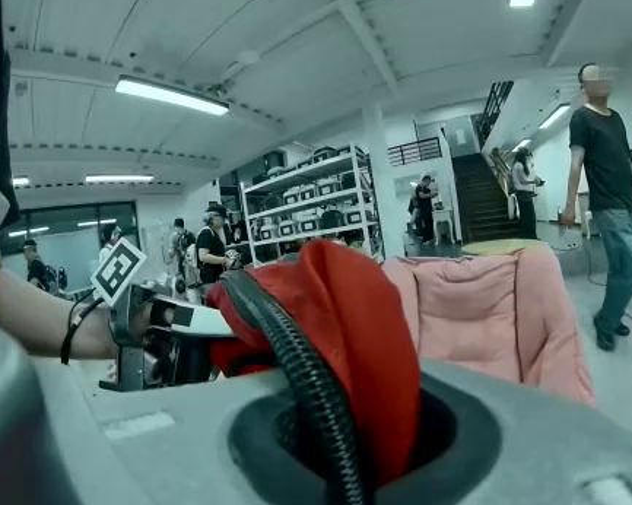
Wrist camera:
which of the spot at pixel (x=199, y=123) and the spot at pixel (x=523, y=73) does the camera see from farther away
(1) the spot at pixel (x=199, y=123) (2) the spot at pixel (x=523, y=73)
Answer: (1)
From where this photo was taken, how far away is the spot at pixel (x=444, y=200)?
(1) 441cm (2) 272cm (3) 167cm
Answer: (1)
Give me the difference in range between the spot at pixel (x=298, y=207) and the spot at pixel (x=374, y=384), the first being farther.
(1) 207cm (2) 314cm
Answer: (2)
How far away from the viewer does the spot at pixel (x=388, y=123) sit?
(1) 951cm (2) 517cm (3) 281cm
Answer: (2)
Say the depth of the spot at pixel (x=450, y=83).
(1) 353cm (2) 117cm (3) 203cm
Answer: (3)
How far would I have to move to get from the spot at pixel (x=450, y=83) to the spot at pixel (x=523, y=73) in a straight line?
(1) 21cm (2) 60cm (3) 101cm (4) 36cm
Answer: (3)
